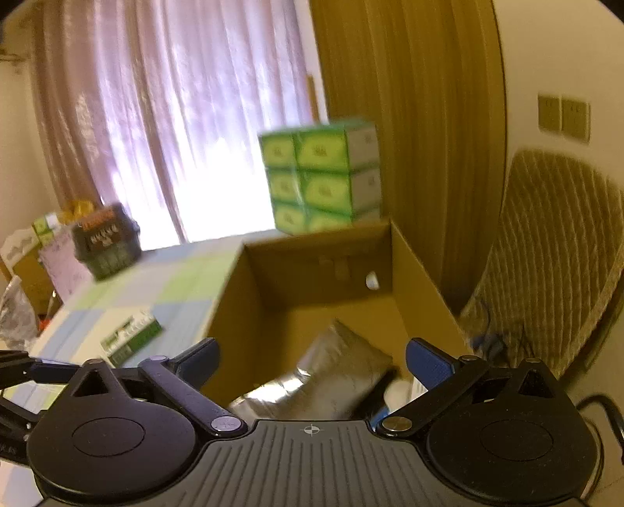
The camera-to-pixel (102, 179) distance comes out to one hundred forty-one centimetres.
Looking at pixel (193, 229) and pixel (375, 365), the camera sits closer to pixel (375, 365).
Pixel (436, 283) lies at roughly eighty-nine centimetres from the camera.
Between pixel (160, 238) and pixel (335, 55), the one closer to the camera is pixel (335, 55).
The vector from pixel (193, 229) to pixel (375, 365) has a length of one hundred fifty-nine centimetres.
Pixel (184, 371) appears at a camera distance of nine centimetres.
